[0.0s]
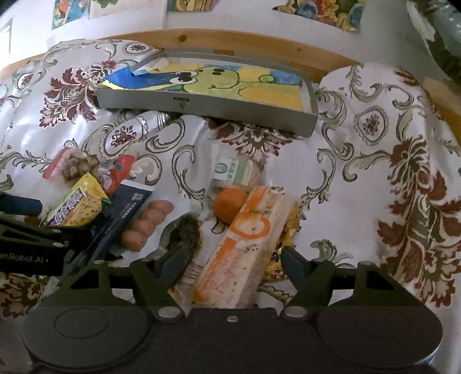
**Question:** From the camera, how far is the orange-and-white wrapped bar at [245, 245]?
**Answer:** around 150 millimetres

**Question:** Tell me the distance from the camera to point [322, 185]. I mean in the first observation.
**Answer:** around 251 millimetres

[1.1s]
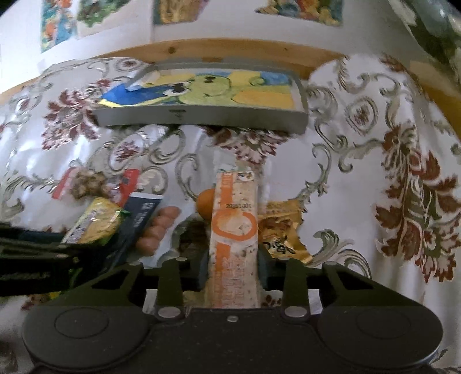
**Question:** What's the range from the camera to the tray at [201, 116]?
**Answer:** around 285 millimetres

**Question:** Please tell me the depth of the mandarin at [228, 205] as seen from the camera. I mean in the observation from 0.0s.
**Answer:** around 204 millimetres

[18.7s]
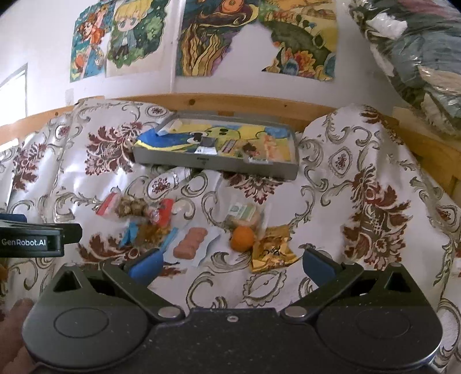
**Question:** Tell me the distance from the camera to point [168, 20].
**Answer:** around 536 millimetres

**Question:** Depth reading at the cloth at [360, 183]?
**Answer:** around 308 millimetres

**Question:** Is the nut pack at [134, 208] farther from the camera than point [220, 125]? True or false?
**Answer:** false

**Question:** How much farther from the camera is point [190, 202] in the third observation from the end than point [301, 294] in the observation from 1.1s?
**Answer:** 150 millimetres

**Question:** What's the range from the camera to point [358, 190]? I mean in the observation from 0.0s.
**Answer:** around 222 millimetres

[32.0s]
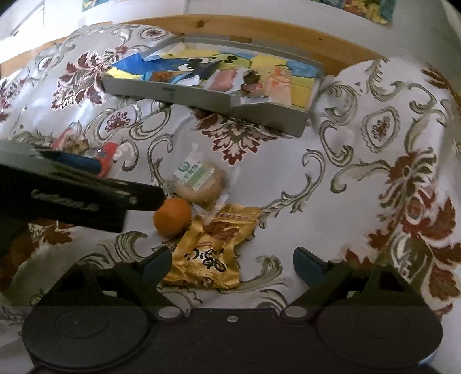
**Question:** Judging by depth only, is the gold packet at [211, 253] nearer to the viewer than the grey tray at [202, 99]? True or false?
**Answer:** true

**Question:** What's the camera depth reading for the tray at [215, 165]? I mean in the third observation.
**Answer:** around 412 millimetres

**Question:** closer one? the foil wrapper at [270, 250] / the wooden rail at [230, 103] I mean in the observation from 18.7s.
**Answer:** the foil wrapper

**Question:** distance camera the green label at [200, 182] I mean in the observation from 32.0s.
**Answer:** around 210 millimetres

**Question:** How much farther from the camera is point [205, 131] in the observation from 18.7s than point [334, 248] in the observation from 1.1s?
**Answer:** 405 millimetres

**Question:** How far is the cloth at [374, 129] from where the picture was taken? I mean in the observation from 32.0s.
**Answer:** around 216 millimetres

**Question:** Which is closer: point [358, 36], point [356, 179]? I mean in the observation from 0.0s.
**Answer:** point [356, 179]

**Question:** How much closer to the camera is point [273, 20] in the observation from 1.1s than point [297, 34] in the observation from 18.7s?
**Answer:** 103 millimetres

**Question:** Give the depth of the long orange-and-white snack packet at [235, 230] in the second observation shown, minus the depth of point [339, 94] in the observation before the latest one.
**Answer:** -452 millimetres

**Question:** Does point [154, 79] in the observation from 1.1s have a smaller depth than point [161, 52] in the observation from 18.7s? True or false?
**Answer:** true

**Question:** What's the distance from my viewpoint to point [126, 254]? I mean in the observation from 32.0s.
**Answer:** around 167 millimetres

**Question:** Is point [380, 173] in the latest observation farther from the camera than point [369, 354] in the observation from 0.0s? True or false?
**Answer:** true

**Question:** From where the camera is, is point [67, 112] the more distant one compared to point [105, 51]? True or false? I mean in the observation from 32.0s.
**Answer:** false

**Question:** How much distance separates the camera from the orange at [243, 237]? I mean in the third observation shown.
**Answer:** around 300 millimetres

